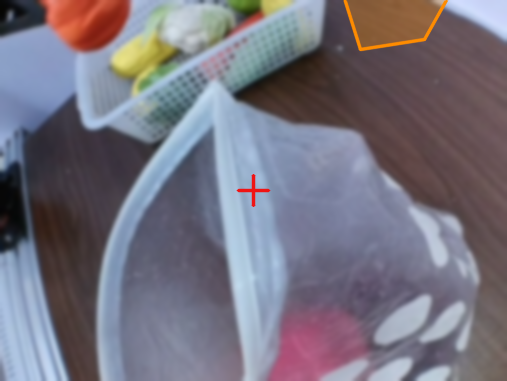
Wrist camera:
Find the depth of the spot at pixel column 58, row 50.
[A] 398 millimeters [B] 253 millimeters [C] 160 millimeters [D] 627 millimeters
D
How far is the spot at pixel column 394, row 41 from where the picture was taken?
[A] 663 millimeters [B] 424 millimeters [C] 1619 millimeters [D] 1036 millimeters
B
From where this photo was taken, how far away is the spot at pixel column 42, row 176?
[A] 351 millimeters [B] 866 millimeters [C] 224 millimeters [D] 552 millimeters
D
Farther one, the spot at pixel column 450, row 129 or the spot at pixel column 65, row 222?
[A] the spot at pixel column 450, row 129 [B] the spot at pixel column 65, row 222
B
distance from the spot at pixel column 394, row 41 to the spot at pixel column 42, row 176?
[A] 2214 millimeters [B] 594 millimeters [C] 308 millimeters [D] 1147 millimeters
B
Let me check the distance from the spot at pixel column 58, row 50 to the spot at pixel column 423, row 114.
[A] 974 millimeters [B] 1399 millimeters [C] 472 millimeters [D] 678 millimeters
D
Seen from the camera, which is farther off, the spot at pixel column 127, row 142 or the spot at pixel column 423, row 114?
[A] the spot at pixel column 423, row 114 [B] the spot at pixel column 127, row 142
B
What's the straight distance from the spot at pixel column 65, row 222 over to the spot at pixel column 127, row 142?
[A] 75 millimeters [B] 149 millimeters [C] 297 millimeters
B
